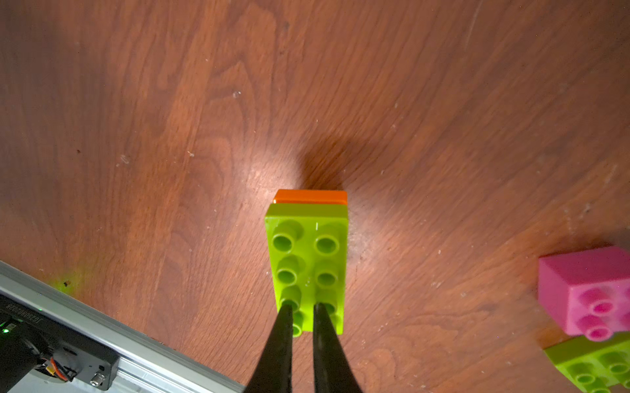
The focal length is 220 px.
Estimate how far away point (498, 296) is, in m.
0.13
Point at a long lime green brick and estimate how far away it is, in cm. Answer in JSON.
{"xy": [307, 230], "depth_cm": 8.6}
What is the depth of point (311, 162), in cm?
11.6
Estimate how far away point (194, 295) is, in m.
0.17
